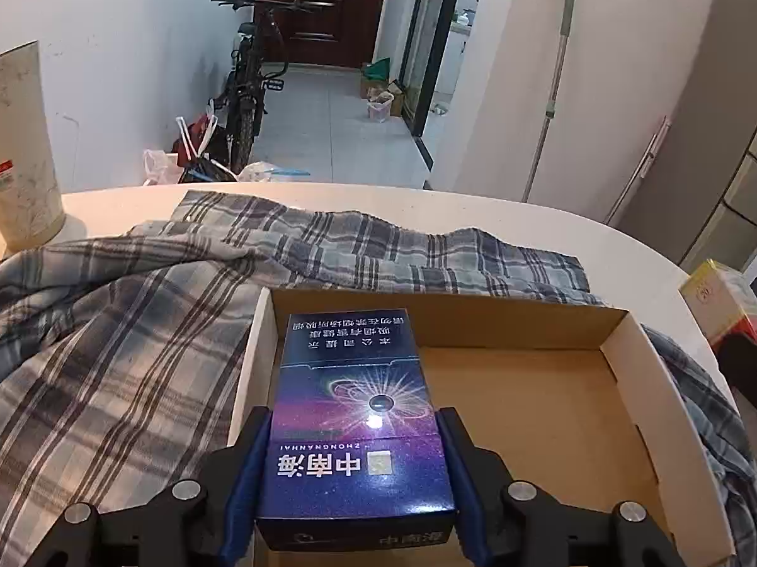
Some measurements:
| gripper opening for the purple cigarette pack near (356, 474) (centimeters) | 5 |
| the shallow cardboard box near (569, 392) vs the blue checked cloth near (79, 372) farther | shallow cardboard box |
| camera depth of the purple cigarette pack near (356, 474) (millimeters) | 91 |
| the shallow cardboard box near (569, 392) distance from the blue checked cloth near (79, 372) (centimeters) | 30 |
